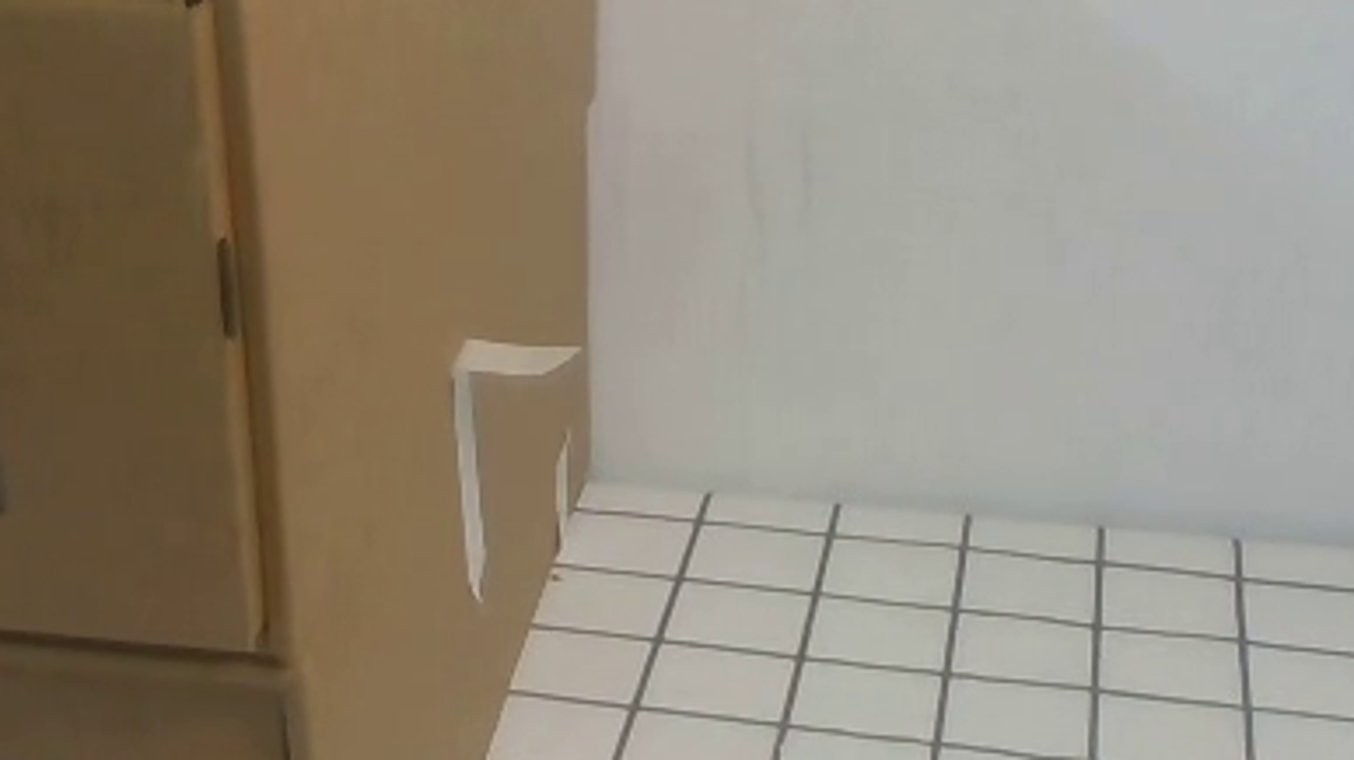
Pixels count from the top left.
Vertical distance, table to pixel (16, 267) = 23.5 centimetres
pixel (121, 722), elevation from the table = 13.0 centimetres
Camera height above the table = 38.7 centimetres
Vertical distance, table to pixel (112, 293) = 23.1 centimetres
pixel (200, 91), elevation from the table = 26.8 centimetres
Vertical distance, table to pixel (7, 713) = 13.0 centimetres
